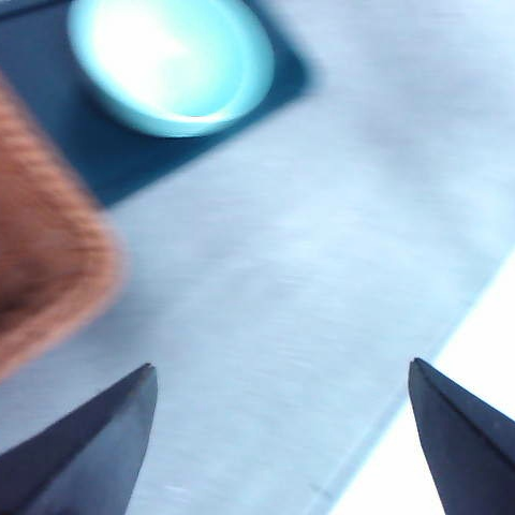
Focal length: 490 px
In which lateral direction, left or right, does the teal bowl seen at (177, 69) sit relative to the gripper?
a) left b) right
a) left
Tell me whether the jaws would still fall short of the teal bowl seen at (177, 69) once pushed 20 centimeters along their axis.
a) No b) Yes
b) Yes
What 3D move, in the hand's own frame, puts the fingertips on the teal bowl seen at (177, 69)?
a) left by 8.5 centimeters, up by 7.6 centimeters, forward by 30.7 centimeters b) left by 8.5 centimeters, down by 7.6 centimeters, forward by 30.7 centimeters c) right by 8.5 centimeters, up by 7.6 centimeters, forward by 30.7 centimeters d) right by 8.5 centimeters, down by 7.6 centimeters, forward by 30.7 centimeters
a) left by 8.5 centimeters, up by 7.6 centimeters, forward by 30.7 centimeters
